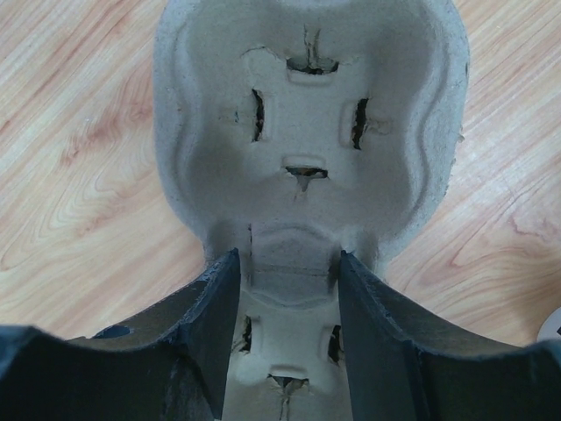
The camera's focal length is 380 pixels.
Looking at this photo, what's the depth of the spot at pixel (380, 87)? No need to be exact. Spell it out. Fifteen centimetres.
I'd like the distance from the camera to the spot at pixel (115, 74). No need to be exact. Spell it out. Twenty-one centimetres.
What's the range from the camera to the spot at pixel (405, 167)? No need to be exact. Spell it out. Thirteen centimetres.
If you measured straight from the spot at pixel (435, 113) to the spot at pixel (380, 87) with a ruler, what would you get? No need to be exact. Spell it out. Three centimetres.
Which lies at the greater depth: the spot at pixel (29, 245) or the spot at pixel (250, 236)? The spot at pixel (29, 245).
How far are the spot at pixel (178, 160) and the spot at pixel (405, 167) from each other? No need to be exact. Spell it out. Eight centimetres.
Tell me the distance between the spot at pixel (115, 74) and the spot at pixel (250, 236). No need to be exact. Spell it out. Fourteen centimetres.
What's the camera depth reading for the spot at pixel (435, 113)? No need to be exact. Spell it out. Twelve centimetres.
